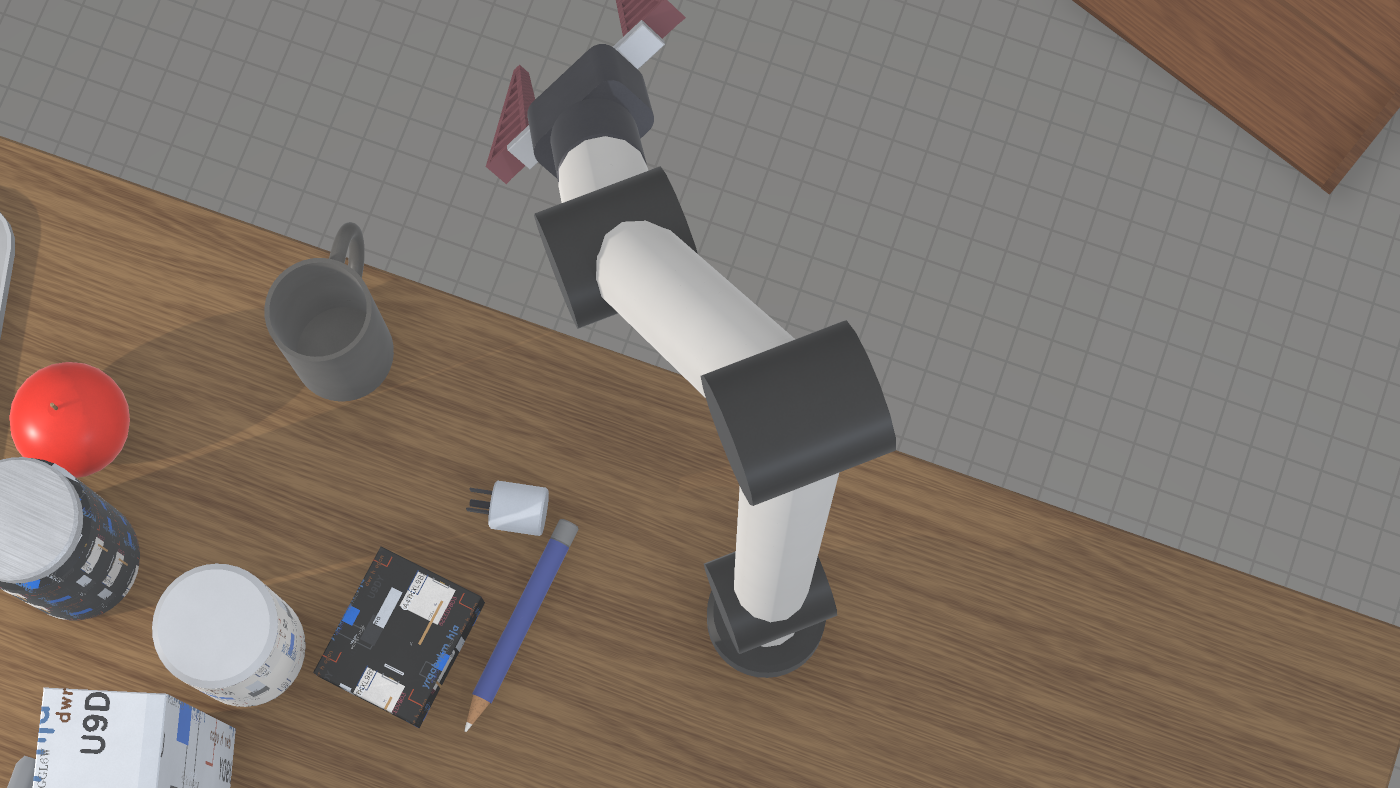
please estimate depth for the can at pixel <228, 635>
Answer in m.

1.4

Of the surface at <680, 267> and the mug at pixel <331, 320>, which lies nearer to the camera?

surface at <680, 267>

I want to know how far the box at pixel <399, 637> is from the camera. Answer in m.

1.5

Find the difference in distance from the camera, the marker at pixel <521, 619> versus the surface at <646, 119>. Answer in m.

0.3

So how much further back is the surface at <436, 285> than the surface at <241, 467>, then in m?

0.9

